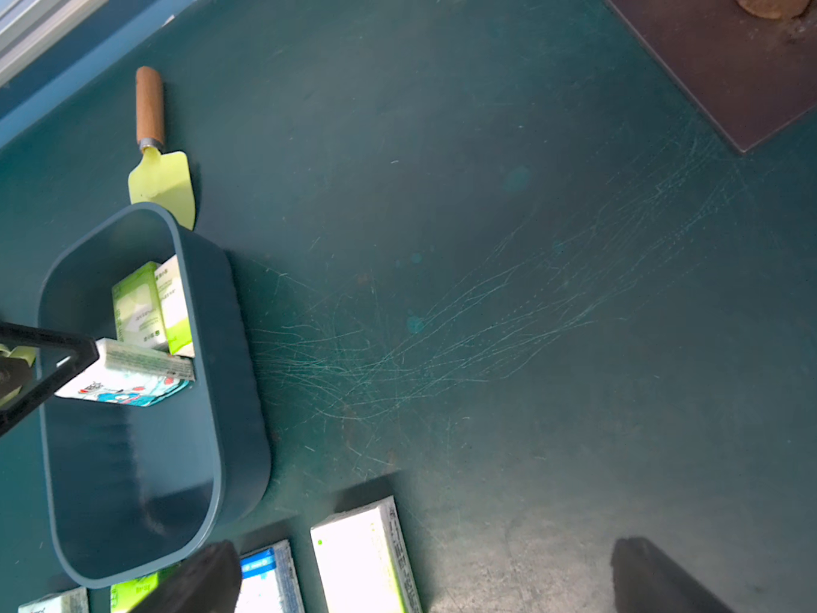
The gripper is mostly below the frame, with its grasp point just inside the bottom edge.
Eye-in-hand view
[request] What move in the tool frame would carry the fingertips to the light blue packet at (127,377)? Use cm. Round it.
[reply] Left: 22cm; down: 7cm; forward: 19cm
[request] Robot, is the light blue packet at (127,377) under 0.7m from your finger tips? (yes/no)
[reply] Yes
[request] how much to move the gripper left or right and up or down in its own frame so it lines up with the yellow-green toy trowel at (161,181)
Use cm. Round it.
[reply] Left: 25cm; up: 4cm
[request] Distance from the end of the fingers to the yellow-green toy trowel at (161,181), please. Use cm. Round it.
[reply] 42cm
